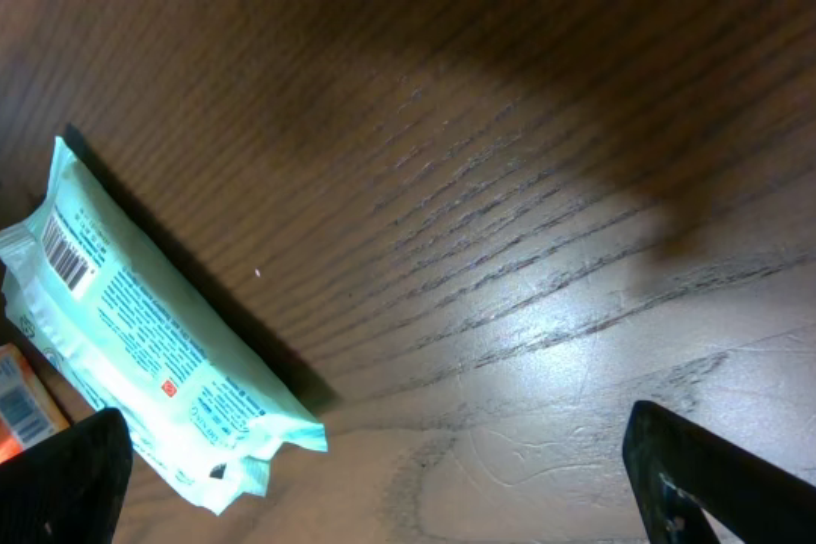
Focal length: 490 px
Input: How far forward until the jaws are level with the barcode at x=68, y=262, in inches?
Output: 3.0in
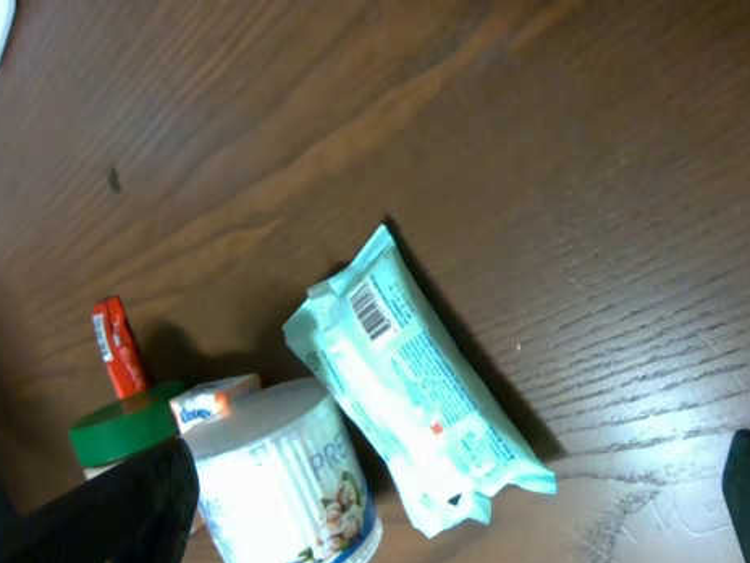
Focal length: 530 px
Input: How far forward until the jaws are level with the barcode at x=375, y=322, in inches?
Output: 5.2in
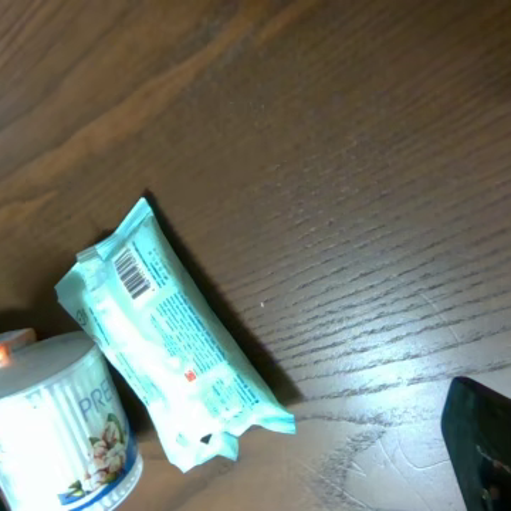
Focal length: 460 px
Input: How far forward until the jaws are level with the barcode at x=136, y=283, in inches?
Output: 5.2in
